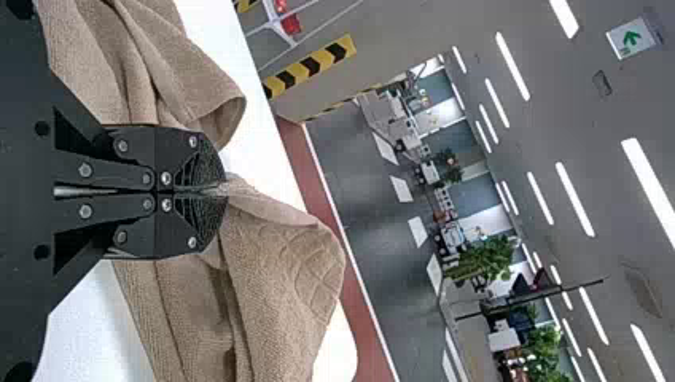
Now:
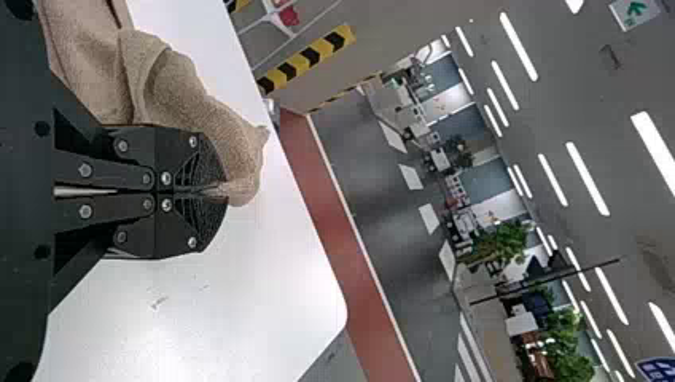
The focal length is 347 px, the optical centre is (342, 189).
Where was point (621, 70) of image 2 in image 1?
[612, 97]
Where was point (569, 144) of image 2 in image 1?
[558, 164]
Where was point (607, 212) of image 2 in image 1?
[593, 233]
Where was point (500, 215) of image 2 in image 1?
[487, 230]
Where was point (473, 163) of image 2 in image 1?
[462, 177]
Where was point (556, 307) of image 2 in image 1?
[538, 324]
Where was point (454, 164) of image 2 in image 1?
[443, 177]
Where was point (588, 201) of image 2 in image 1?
[574, 221]
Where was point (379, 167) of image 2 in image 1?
[371, 179]
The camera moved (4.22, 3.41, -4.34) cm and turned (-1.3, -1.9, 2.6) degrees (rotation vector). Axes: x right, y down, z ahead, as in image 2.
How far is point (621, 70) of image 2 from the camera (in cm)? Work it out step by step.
Match in image 1: (612, 97)
Lens distortion: small
Corrected for the turn = (612, 97) rotated by (1.3, 1.9, -2.6) degrees = (628, 73)
Parallax in x = 628 - 621 = 7 px, too small to triangulate
Estimated depth ~ 319.3 cm
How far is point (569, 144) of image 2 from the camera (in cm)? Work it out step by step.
Match in image 1: (558, 164)
Lens distortion: small
Corrected for the turn = (558, 164) rotated by (1.3, 1.9, -2.6) degrees = (573, 145)
Parallax in x = 573 - 569 = 4 px, too small to triangulate
Estimated depth ~ 546.2 cm
